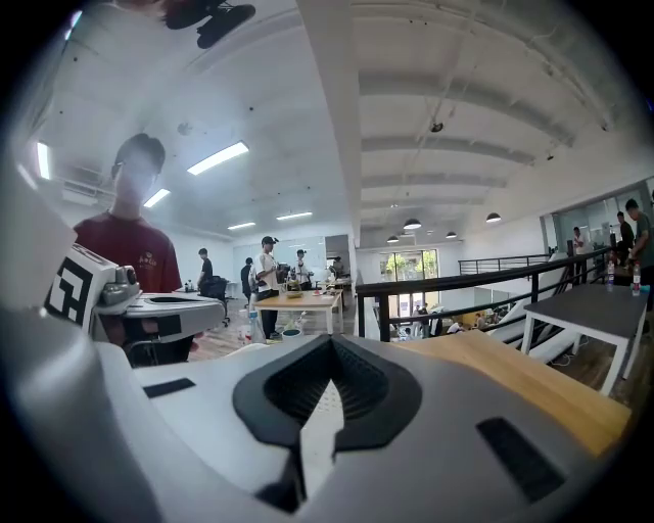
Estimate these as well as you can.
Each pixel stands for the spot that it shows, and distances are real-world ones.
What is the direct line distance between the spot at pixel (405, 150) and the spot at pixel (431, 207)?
~3.8 m.

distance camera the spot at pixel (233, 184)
~3.7 m.

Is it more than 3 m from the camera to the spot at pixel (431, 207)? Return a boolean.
True

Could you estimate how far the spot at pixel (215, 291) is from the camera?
~2.7 m.

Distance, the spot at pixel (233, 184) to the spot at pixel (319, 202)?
~3.0 m.

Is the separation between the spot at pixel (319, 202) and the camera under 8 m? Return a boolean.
True

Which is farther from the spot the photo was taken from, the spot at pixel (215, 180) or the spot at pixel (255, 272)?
The spot at pixel (215, 180).

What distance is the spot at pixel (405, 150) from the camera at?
~2.8 m.

